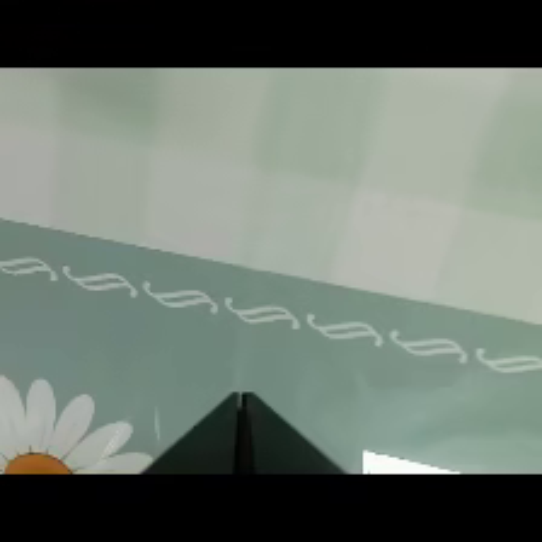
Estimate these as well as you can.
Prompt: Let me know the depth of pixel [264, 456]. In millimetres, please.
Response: 143 millimetres

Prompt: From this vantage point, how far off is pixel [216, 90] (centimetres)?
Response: 21.9 centimetres

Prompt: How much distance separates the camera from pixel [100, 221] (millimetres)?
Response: 245 millimetres

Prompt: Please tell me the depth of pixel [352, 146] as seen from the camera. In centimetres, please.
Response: 22.0 centimetres

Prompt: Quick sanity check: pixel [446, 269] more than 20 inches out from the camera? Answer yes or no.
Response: No

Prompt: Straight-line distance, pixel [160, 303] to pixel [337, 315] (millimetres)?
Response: 80 millimetres

